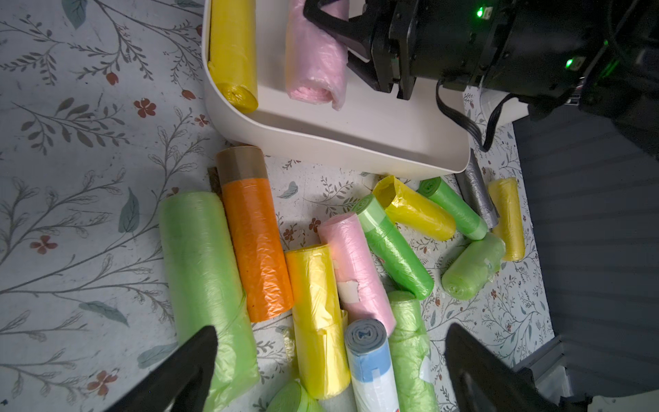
<question>How far to the side of the end effector does the light green roll at pixel (207, 292) lie, in mm?</question>
<answer>left: 91</answer>
<question>How far in front of the end effector tip, along its axis, is the pink roll at pixel (316, 56), in mm? Just the number.</question>
<answer>167</answer>
<question>What's the along-axis gap between the gripper tips and the light green roll at pixel (207, 292), in mm? Just the number.</question>
<answer>64</answer>
<question>gripper has to go left to reach the pink roll at pixel (316, 56)?</question>
<answer>yes</answer>
<question>Must the jaws be moved left so they line up with the flowery table cover at pixel (111, 140)?</question>
<answer>yes</answer>
<question>depth from camera for the flowery table cover at pixel (111, 140)
(in mm) Just the number.</question>
<answer>193</answer>
